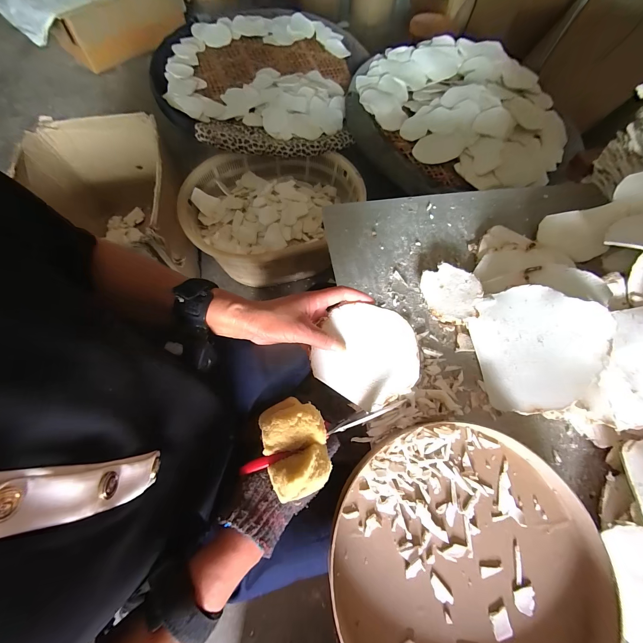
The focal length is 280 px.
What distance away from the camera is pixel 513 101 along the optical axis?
3.457ft

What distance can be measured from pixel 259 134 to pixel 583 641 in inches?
53.09

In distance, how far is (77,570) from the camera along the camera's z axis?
163 mm

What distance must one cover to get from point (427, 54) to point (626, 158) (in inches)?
39.15

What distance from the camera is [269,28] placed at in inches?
55.53

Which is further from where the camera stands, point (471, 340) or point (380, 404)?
point (471, 340)

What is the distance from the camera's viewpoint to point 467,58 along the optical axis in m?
1.149

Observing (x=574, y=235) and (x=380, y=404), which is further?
(x=574, y=235)

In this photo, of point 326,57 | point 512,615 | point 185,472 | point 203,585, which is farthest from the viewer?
point 326,57

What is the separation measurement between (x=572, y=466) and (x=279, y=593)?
776 mm

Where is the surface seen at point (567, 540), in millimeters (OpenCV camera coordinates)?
(298, 266, 344)

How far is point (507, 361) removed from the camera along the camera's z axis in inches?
16.13

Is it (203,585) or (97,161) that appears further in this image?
(97,161)

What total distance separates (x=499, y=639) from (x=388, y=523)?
15.6 centimetres

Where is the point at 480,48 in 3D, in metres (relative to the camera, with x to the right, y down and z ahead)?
(0.650, -1.118, 1.164)

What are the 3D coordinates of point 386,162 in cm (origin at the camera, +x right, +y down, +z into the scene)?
(23.2, -56.7, 101.4)

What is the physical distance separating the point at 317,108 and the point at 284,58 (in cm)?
44.5

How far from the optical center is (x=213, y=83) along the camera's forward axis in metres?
1.218

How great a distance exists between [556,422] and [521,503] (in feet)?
0.432

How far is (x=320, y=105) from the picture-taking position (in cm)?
109.3

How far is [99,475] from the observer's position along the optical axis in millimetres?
181

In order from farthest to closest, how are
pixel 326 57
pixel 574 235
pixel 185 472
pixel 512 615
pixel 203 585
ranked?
pixel 326 57, pixel 574 235, pixel 512 615, pixel 185 472, pixel 203 585

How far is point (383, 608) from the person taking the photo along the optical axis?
324 mm
